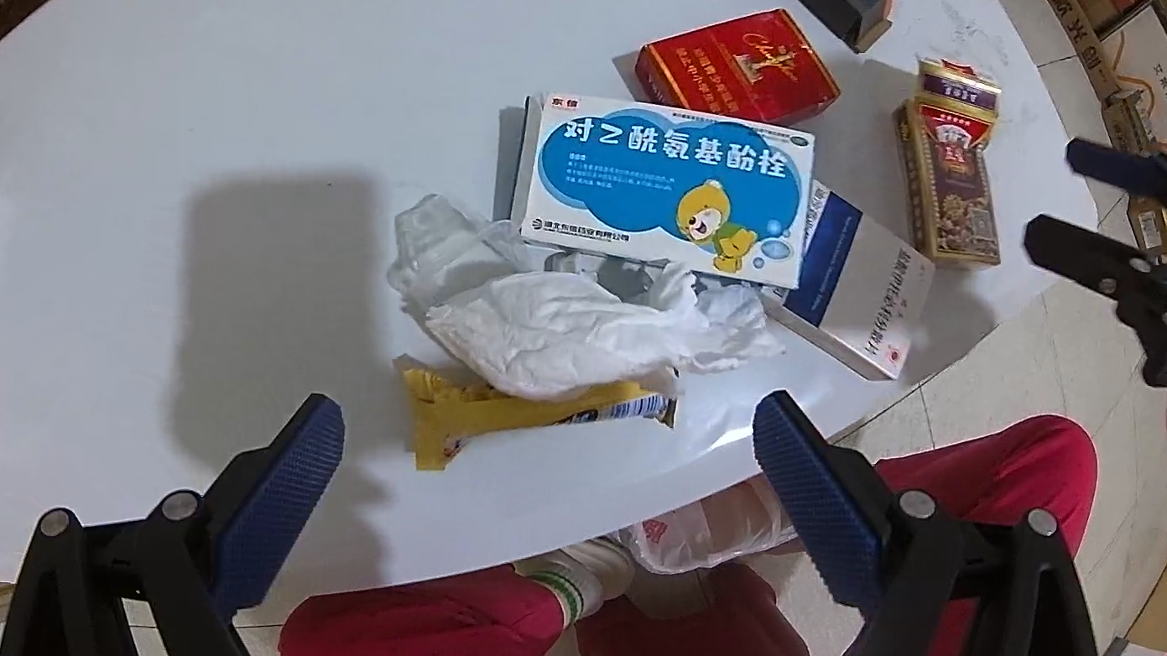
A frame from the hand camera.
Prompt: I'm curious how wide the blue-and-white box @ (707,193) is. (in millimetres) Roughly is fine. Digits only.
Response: 59

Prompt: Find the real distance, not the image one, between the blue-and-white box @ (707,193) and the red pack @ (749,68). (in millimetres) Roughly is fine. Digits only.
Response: 77

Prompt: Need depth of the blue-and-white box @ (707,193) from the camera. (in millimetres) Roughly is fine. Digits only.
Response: 181

